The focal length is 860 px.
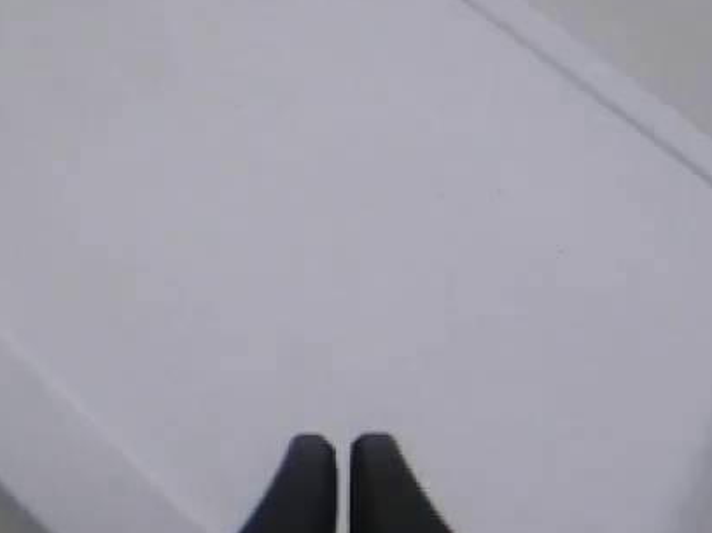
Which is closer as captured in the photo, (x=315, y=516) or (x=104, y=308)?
(x=315, y=516)

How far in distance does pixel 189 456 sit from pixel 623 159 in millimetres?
195

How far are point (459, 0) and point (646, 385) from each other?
170 millimetres

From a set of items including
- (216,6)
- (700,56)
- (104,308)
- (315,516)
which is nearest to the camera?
(315,516)

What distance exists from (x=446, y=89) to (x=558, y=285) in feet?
0.272

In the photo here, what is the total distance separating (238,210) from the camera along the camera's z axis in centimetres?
22.7

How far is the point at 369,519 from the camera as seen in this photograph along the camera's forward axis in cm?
9.2

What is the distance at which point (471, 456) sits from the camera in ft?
0.668

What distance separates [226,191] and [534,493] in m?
0.109

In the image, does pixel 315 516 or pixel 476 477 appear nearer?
pixel 315 516

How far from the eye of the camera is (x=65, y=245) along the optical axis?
0.202 meters

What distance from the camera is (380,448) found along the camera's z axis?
11.1 centimetres

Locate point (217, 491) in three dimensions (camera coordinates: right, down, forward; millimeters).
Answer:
(-28, 45, 174)

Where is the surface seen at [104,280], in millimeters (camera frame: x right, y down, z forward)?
(-58, 3, 199)

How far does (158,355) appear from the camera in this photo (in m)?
0.191

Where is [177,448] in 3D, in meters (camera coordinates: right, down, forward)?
(-0.037, 0.037, 0.178)

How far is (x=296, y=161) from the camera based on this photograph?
0.809ft

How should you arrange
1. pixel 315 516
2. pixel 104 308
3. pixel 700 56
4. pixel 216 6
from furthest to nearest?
pixel 700 56 > pixel 216 6 > pixel 104 308 > pixel 315 516

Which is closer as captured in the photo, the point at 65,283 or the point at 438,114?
the point at 65,283

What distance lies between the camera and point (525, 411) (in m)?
0.217

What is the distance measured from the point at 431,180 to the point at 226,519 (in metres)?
0.127

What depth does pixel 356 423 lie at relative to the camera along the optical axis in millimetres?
199
